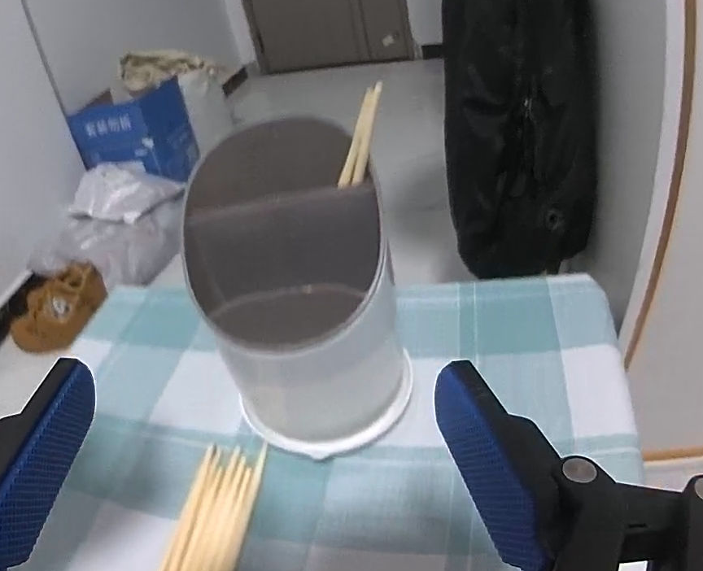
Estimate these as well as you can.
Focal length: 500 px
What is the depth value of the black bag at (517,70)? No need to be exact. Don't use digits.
Four hundred three millimetres
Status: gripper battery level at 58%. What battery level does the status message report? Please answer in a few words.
58%
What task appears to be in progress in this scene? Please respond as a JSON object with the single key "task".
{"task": "placing chopsticks into a holder"}
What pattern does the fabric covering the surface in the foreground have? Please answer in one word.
Checked
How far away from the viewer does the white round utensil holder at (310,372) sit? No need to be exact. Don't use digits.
Two hundred forty-seven millimetres
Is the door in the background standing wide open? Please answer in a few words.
No, it is closed.
